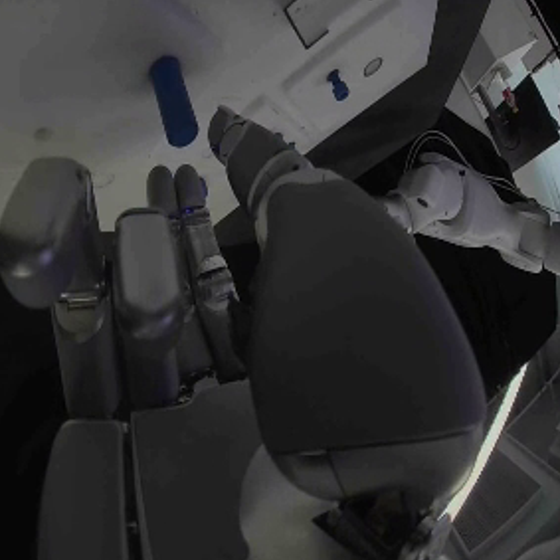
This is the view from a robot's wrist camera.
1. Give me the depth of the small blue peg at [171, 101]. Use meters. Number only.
0.102
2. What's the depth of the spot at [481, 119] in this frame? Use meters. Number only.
1.099
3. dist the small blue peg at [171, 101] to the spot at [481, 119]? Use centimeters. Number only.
164.5
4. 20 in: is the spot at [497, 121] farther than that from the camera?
yes
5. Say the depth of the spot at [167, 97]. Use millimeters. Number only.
102
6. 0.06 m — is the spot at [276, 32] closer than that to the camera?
no
